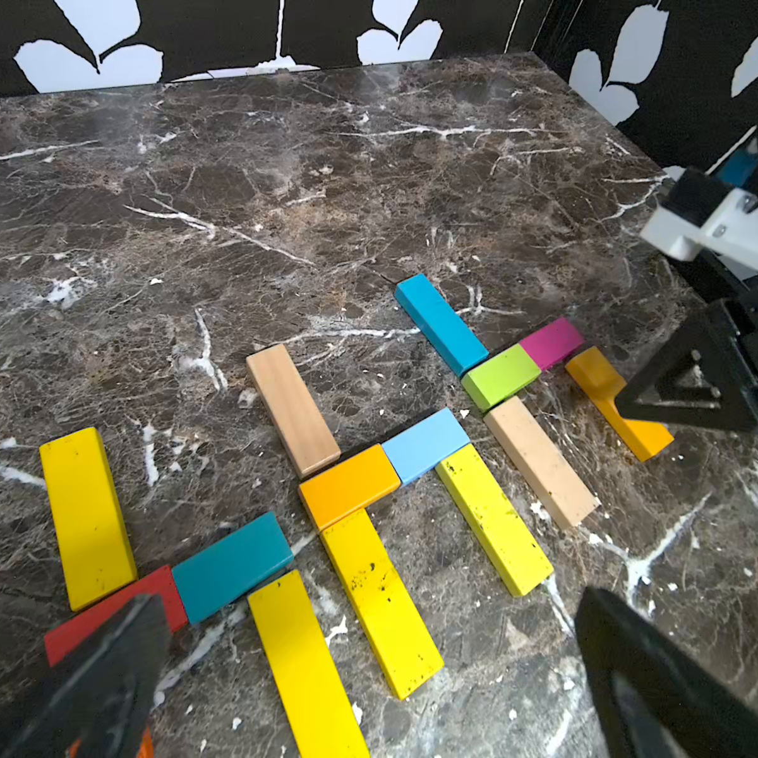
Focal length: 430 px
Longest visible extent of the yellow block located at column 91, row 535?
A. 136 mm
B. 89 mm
B. 89 mm
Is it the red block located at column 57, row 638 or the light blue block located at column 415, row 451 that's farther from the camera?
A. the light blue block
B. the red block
A. the light blue block
